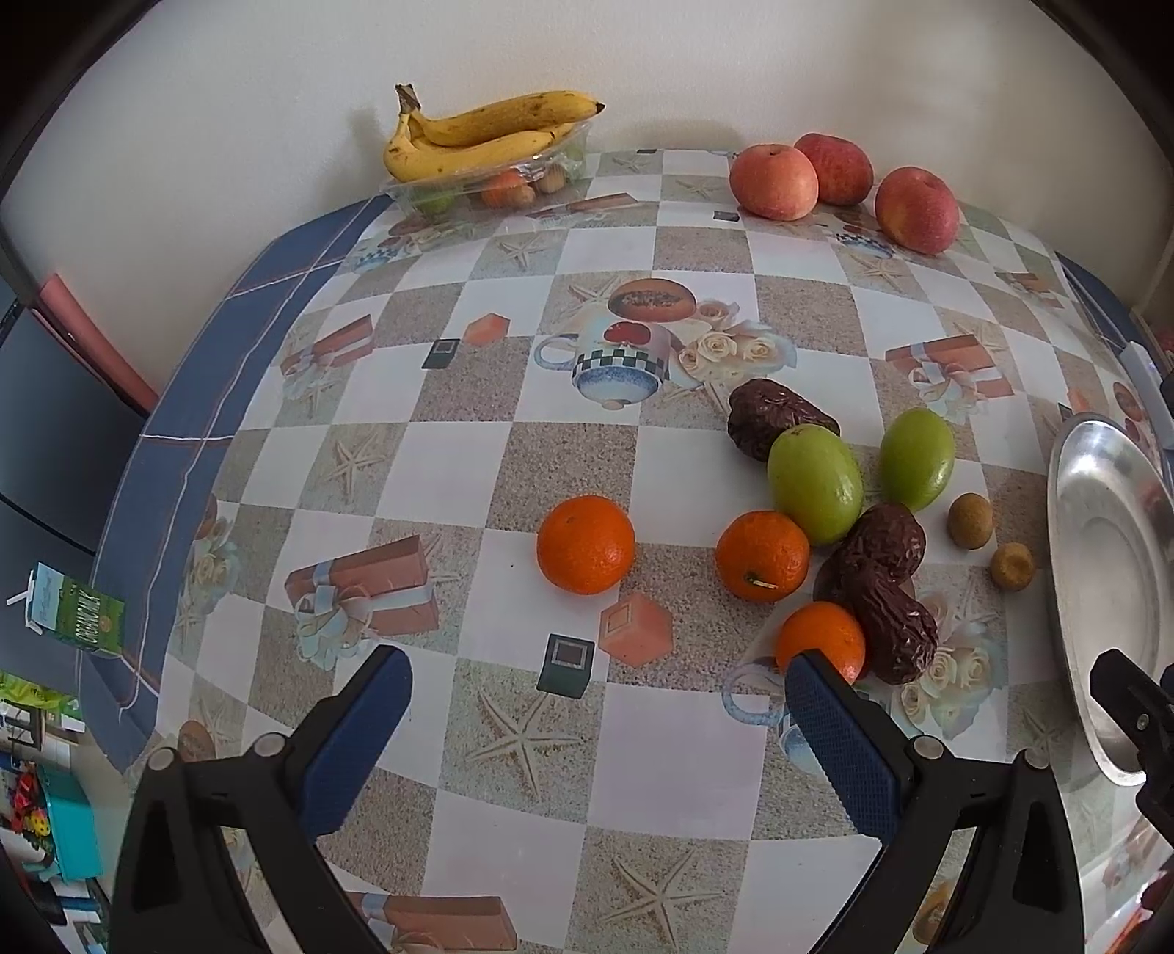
Q: If the orange fruit @ <585, 538> and the dark brown wrinkled fruit @ <764, 409> were packed in a box in reverse order from how the photo shows them, which side would the orange fruit @ <585, 538> be on, right or left?
[a] left
[b] right
A: [b]
Q: If someone said the green fruit @ <813, 472> is to the right of the orange fruit @ <585, 538> in this photo, would they be right?
[a] no
[b] yes
A: [b]
